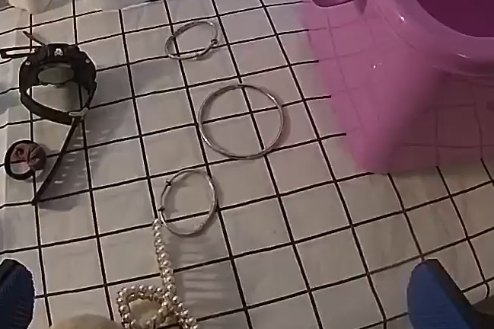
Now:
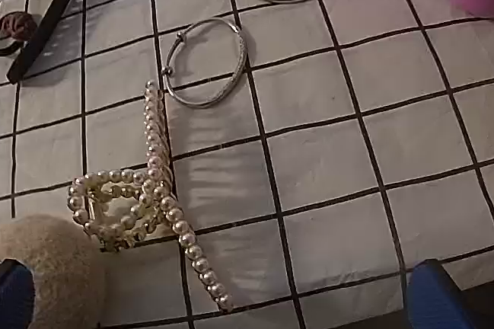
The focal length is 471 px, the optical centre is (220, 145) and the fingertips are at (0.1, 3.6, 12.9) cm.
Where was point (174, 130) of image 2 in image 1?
[169, 252]
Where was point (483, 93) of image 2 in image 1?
[373, 226]
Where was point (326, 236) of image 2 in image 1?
[275, 320]
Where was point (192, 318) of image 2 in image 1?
out of view
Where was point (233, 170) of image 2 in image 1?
[211, 280]
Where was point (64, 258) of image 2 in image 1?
out of view
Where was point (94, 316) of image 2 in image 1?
out of view
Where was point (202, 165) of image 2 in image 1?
[191, 277]
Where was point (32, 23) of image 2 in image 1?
[42, 153]
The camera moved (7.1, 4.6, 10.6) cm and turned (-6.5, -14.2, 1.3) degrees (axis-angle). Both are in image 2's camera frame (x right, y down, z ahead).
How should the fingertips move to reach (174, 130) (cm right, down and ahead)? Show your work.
Match in image 1: (169, 252)
Lens distortion: small
With the camera's turn undone = (169, 252) rotated by (6.5, 14.2, -1.3) degrees = (288, 197)
Disparity in x = 288 − 174 = 114 px
Pixels from centre = 288 − 220 = 68 px
Depth = (focal length × move right − pixels from centre × move ahead) / disparity = (471 × 7.1 − 68 × 10.6) / 114 = (3344.1 − 720.8) / 114 = 2623.3 / 114 = 23.0 cm
Right of the camera = (x − centre x) × depth / focal length = (174 − 220) × 23.0 / 471 = -2.2 cm
Down from the camera = (y − centre y) × depth / focal length = (130 − 145) × 23.0 / 471 = -0.7 cm
From the fingertips = (right, down, depth) − fingertips = (-2.2, -0.7, 23.0) − (0.1, 3.6, 12.9) = (-2.3, -4.3, 10.1) cm
Between the fingers? no
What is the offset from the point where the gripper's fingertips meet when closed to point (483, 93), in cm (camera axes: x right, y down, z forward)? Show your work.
Match in image 1: (373, 226)
Lens distortion: too large to triangulate
Depth ≈ 20.1 cm
Right of the camera ≈ 12.7 cm
Down from the camera ≈ -2.5 cm
From the fingertips = (right, down, depth) − fingertips = (12.7, -2.5, 20.1) − (0.1, 3.6, 12.9) = (12.6, -6.1, 7.2) cm
Between the fingers? no
